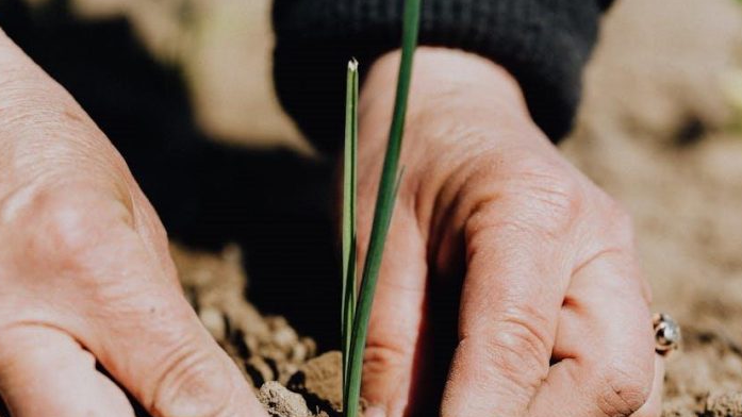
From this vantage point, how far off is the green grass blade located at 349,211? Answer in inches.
12.5
